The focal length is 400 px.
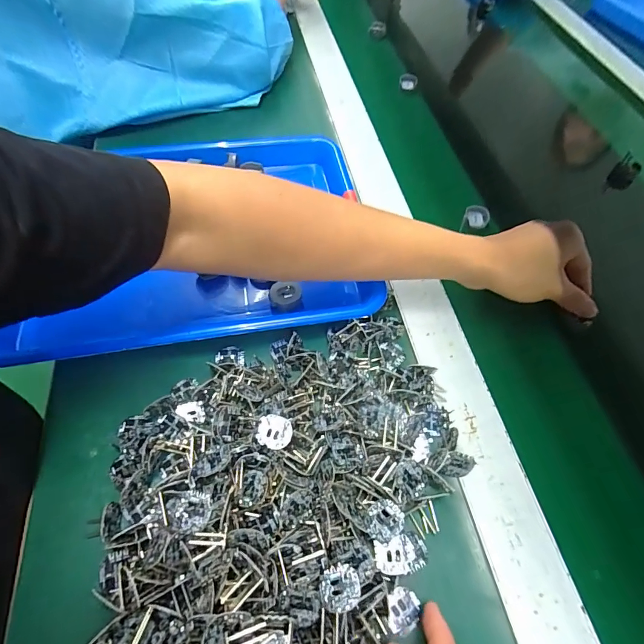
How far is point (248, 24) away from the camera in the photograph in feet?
1.595

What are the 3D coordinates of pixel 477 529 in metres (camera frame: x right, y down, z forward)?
(0.109, 0.144, 0.276)

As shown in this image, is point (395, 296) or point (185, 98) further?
point (185, 98)

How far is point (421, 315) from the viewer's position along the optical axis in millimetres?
365

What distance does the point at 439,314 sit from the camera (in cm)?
36.4

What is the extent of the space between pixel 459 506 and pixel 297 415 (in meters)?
0.132

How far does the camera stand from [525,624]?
0.808 ft

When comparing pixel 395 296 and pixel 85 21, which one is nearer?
pixel 395 296

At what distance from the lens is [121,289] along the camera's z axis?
36.1 centimetres

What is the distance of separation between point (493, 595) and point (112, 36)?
2.130 ft

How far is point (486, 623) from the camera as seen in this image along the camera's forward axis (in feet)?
0.787

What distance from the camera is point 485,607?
246mm

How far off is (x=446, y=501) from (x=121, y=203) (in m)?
0.286

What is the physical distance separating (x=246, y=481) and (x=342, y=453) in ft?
0.220

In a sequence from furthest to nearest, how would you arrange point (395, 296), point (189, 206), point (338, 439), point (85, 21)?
point (85, 21)
point (395, 296)
point (338, 439)
point (189, 206)

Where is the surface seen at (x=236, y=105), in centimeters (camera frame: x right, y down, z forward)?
(-11.5, -29.2, 53.5)

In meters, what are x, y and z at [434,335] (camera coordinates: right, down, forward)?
(0.101, 0.012, 0.355)

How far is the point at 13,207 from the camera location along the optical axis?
6.96 inches

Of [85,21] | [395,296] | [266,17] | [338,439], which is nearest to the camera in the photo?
[338,439]

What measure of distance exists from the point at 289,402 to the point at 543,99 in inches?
50.57

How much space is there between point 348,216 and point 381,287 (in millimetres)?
89

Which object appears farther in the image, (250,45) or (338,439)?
(250,45)

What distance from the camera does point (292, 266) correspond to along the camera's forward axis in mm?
303
